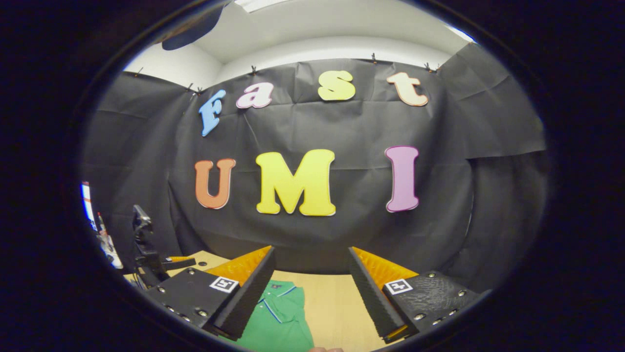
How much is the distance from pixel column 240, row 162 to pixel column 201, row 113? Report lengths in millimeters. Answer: 614 millimeters.
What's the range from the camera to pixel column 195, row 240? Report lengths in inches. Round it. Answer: 28 inches.
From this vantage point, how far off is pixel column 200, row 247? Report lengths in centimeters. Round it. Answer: 70 centimeters.
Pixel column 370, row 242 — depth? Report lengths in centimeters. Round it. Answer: 58 centimeters.
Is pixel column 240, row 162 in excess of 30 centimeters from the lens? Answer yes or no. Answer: Yes.
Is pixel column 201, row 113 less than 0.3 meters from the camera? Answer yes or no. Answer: No.
